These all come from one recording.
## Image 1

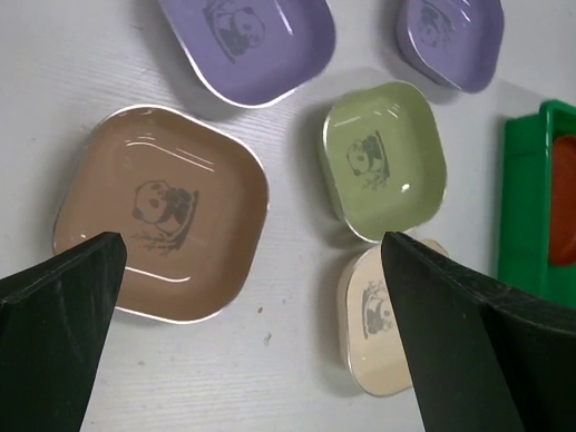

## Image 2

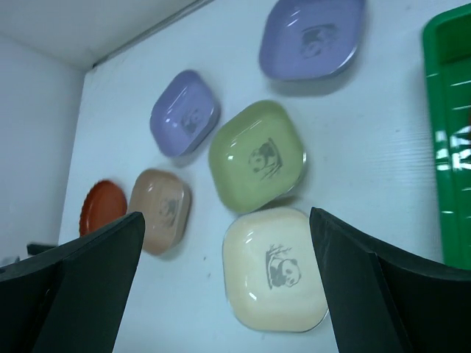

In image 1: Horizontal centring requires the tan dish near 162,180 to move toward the right.
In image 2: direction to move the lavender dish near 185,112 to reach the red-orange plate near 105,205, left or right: left
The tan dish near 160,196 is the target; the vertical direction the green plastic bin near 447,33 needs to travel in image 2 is down.
